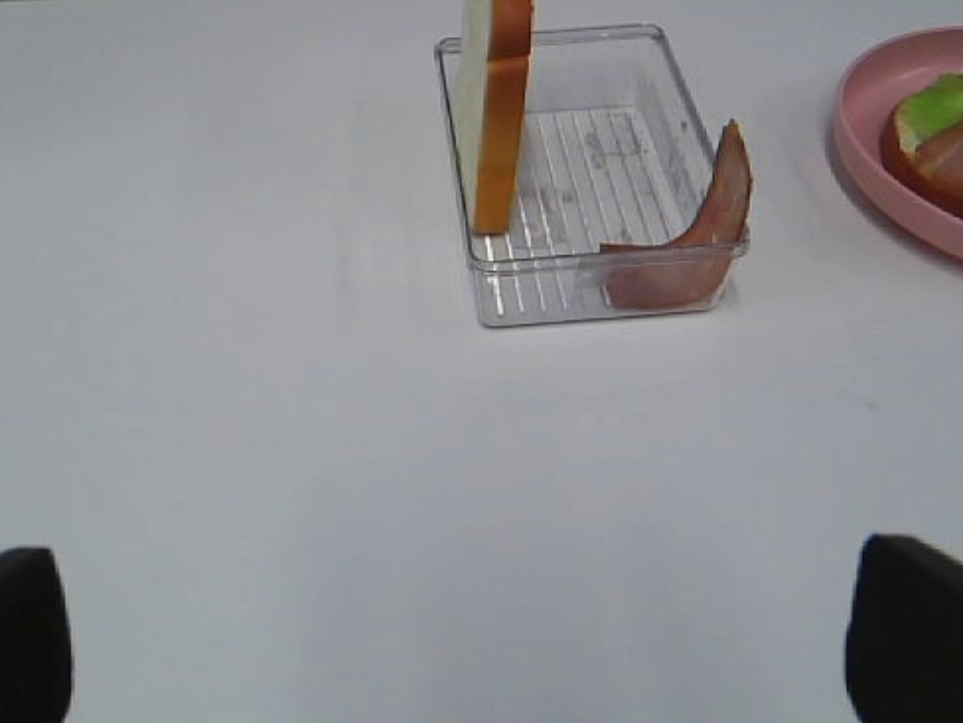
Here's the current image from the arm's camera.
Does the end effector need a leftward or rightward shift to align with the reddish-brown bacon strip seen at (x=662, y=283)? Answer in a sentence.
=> The reddish-brown bacon strip seen at (x=662, y=283) is positioned to the gripper's right.
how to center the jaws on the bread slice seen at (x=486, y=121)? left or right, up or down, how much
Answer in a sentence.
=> You point straight at the bread slice seen at (x=486, y=121) after moving 0.8 inches to the right and 0.4 inches up.
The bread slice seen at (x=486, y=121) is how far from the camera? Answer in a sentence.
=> The bread slice seen at (x=486, y=121) sits 18.6 inches from the camera.
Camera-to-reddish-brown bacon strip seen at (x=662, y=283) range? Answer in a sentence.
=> Seen from the camera, the reddish-brown bacon strip seen at (x=662, y=283) lies at a depth of 18.7 inches.
